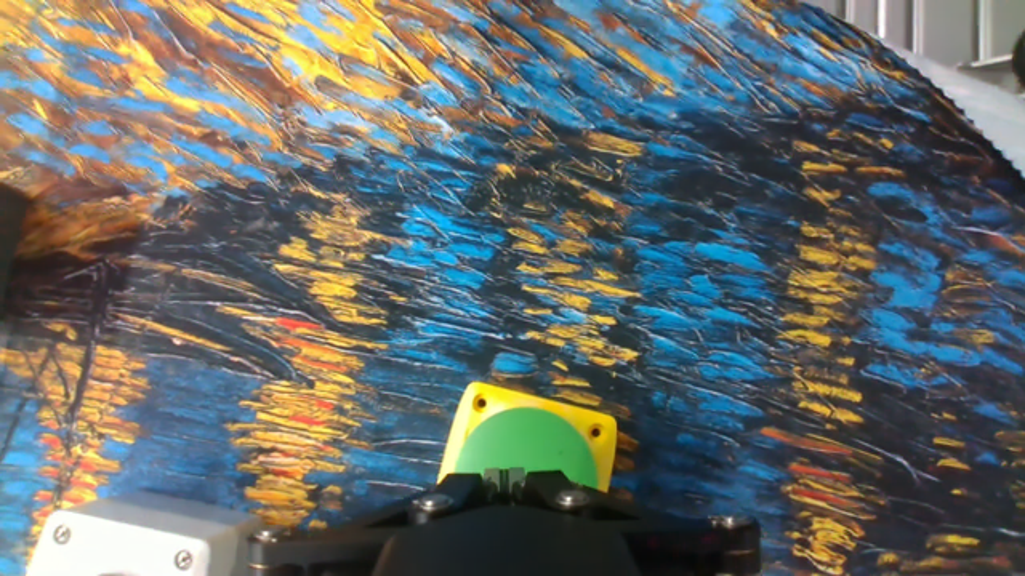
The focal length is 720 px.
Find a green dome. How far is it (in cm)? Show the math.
Location: (532, 444)
Endpoints: (469, 437), (590, 450)
Size in the image = sqrt((590 - 469)^2 + (450 - 437)^2) = 122 px
Actual size: about 5.1 cm
Distance = focal length * actual size / size in the image = 720 * 5.1 / 122 = 30.1 cm
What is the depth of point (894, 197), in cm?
40.8
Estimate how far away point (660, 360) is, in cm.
39.0
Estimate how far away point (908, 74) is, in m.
0.416
